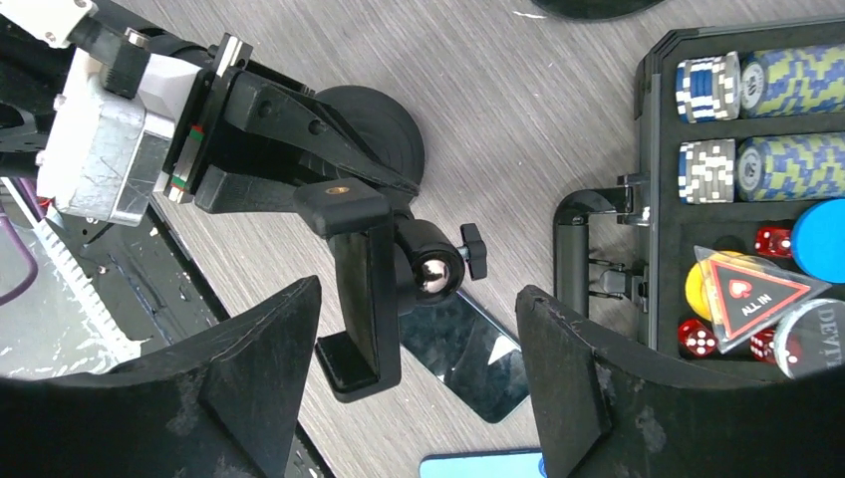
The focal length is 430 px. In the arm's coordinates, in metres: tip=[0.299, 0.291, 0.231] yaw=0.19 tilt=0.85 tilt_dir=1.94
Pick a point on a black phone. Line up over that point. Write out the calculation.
Black phone: pixel (452, 338)
Going straight down, the gripper lands at: (424, 282)
Gap right in the picture ≈ -0.016 m (as if seen from straight overhead; perspective puts the point's pixel right of the landing spot)
Gap up in the picture ≈ -0.077 m
Picture right, in the arm's axes = (cos(yaw), sin(yaw)) = (cos(0.19), sin(0.19)) = (0.982, 0.189)
Picture up, in the arm's axes = (-sin(yaw), cos(yaw)) = (-0.189, 0.982)
Move = gap right × picture right + gap up × picture up = -0.016 × (0.982, 0.189) + (-0.077) × (-0.189, 0.982) = (-0.001, -0.079) m
New position = tip + move = (0.299, 0.291) + (-0.001, -0.079) = (0.298, 0.212) m
Distance to move = √((-0.001)² + (-0.079)²) = 0.079 m
Lined up before the move (within 0.02 m)? 0.079 ≥ 0.02, so no
